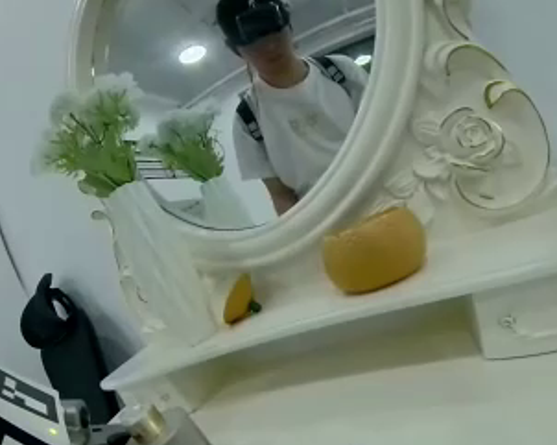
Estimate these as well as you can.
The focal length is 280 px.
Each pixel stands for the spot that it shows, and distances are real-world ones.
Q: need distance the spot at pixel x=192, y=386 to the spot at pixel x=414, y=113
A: 0.442m.
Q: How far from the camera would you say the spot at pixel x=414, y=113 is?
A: 0.272m.
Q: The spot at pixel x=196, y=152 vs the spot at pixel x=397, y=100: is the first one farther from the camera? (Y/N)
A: Y.
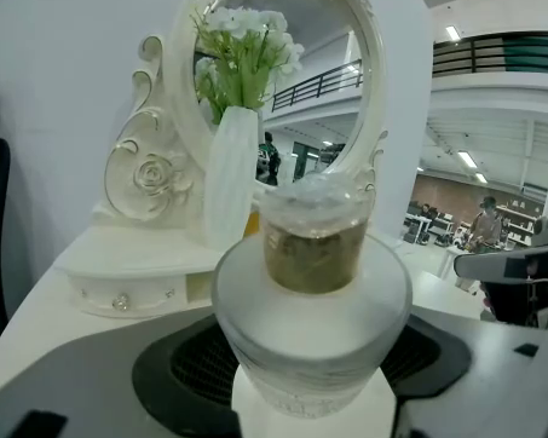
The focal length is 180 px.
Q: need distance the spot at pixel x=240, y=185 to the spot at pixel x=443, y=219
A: 6.506m.
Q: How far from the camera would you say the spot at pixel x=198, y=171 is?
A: 0.312m.
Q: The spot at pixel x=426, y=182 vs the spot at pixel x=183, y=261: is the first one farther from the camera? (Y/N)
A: Y.
